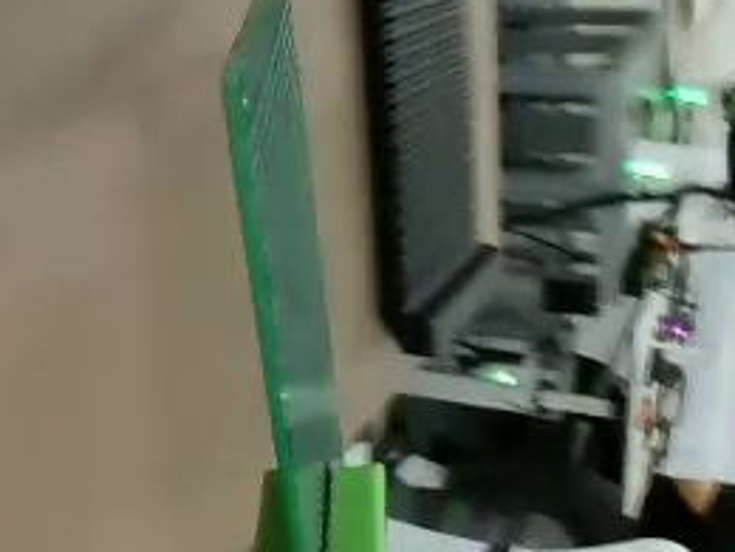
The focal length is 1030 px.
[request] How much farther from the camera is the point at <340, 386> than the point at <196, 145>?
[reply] About 20.8 cm.
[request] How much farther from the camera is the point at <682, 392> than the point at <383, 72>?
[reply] About 206.5 cm.
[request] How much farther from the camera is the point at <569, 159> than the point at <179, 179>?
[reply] About 222.9 cm.
